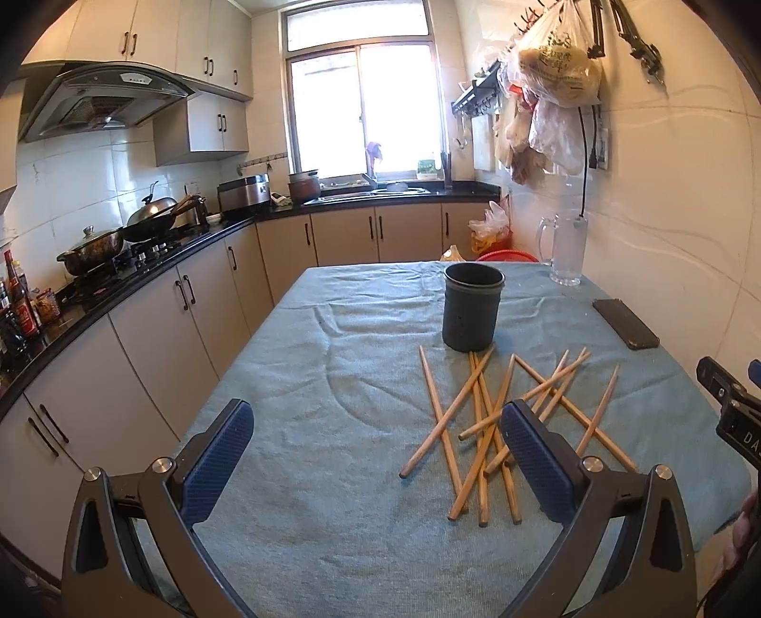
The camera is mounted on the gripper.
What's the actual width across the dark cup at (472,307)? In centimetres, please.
7.0
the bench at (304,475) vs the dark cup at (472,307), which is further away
dark cup
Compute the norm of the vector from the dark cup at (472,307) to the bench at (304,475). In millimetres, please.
265
